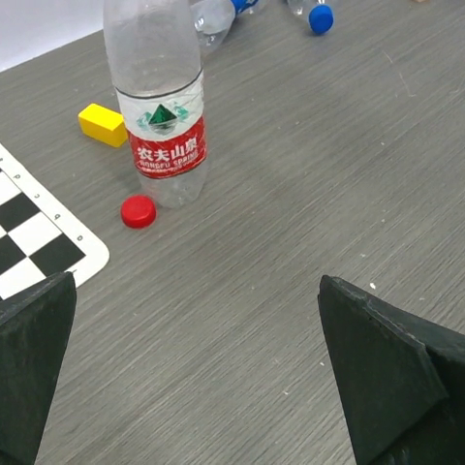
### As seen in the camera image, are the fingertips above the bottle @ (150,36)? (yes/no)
No.

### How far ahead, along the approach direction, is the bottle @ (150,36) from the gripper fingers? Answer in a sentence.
That'd be 7.4 in.

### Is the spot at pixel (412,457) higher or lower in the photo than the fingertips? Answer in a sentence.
In the photo, the spot at pixel (412,457) appears lower than the fingertips.

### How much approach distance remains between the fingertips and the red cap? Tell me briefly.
Close to 6.9 in.

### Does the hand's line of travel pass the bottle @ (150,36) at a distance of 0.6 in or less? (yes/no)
No

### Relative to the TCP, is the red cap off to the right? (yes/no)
No

